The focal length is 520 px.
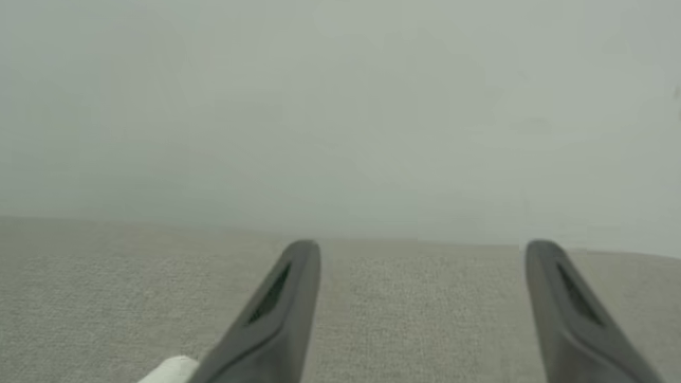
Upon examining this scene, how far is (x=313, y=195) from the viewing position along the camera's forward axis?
0.628 metres

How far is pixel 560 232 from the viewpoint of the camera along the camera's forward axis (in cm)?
60.0

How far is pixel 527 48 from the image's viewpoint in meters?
0.534

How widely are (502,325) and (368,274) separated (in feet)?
0.342

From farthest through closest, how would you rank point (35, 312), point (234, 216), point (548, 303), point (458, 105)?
1. point (234, 216)
2. point (458, 105)
3. point (35, 312)
4. point (548, 303)

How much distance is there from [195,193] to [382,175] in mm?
226

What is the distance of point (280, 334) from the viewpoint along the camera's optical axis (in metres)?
0.086

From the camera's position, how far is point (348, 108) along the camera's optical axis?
0.584 m

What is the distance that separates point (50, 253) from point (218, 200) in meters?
0.255

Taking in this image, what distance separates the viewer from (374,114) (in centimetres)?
58.3

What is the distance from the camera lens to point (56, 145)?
0.648 metres

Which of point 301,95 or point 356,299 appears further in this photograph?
point 301,95

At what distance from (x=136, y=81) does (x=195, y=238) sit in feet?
0.832

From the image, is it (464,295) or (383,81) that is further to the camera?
(383,81)

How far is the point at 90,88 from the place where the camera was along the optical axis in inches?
24.30

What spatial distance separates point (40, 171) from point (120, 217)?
10.2cm

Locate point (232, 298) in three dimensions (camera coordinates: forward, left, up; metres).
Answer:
(0.340, 0.069, -0.069)

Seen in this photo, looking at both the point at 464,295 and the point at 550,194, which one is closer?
the point at 464,295

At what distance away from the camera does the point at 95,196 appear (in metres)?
0.667

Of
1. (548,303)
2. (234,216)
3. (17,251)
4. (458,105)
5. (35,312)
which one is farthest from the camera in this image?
(234,216)

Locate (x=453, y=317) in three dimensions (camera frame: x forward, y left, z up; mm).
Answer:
(322, -72, -81)

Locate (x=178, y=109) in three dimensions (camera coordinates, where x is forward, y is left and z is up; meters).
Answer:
(0.612, 0.178, 0.091)

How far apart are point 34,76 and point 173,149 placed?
0.541 ft
